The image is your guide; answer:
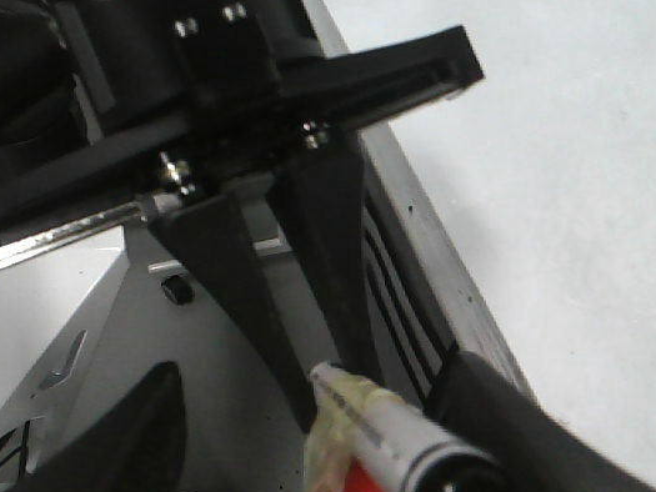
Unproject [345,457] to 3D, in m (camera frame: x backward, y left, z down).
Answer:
(-0.112, -0.003, 0.038)

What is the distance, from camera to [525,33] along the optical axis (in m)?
0.31

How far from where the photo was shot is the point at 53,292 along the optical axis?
0.45 metres

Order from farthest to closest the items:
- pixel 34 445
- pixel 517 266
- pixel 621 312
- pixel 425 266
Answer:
pixel 34 445, pixel 425 266, pixel 517 266, pixel 621 312

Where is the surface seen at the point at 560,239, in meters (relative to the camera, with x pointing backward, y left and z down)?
(-0.266, -0.100, -0.003)

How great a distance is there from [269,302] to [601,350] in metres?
0.15

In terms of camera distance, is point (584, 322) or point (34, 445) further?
point (34, 445)

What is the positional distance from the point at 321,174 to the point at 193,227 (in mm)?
36

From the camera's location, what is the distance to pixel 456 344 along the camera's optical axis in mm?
283

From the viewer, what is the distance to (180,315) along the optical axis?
117.2 cm

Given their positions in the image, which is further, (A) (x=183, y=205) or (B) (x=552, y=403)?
(B) (x=552, y=403)

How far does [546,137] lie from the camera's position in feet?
0.93

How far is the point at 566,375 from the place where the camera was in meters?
0.25

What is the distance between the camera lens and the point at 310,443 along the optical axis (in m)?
0.14

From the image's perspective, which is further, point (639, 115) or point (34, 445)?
point (34, 445)

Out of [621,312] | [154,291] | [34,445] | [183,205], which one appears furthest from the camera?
[154,291]

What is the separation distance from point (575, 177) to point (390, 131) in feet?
0.39

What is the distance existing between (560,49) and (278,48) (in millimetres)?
190

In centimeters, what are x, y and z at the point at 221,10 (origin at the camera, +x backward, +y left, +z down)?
(-14.2, 2.5, -5.5)

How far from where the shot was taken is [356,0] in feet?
1.34

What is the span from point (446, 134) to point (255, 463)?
33.28 inches

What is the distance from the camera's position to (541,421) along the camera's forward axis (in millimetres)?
89

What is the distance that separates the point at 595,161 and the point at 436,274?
87 millimetres
